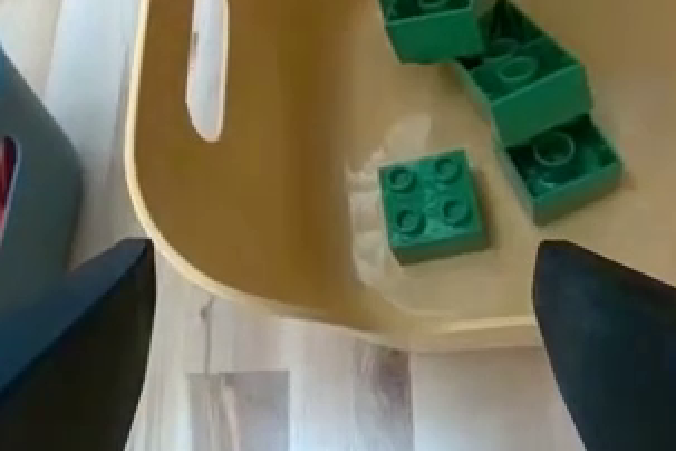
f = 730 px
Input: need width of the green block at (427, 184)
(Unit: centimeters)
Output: About 3.2 cm.
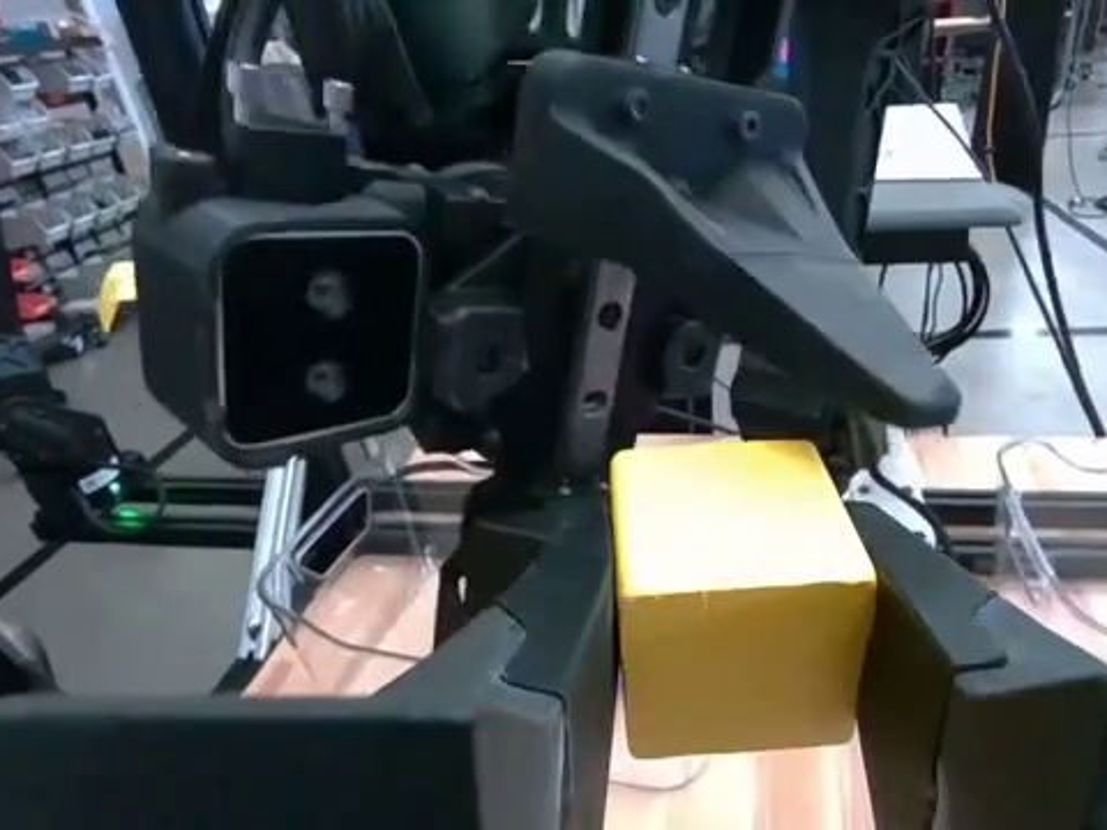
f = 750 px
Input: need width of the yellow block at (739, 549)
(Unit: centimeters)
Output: About 2.8 cm.
